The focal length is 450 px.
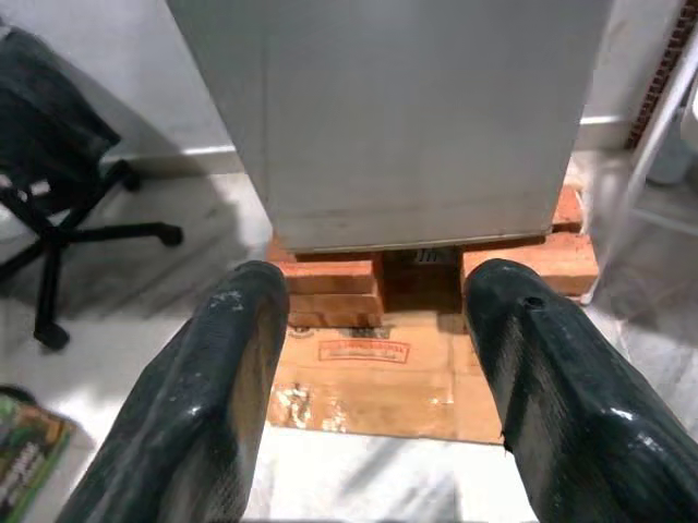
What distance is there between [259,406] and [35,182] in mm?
887

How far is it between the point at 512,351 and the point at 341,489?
0.760 m

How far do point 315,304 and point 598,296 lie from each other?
54.8 centimetres

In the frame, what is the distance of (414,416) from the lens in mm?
784

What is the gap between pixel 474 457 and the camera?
0.732 m

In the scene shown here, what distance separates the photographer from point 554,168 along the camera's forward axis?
0.592m

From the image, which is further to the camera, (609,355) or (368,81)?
(368,81)

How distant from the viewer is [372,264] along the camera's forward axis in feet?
2.529

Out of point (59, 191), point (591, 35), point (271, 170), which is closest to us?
point (591, 35)

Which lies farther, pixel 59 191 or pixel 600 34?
pixel 59 191

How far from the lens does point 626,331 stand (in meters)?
0.808

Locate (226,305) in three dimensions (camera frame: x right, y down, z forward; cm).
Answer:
(-2.0, 0.7, 7.2)

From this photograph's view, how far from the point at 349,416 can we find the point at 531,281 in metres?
0.774

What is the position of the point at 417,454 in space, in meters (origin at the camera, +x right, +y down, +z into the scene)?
(0.114, 0.330, 0.750)

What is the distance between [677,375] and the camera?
75.2cm

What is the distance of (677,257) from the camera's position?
2.863 ft

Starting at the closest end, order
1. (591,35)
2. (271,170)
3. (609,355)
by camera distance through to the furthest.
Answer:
1. (609,355)
2. (591,35)
3. (271,170)

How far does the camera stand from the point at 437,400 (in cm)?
79.1

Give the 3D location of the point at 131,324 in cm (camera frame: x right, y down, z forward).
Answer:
(-50.2, 14.4, 101.4)

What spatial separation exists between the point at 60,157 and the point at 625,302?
42.77 inches

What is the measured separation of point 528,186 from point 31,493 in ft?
3.320

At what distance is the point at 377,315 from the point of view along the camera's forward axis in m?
0.855

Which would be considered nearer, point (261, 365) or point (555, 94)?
point (261, 365)
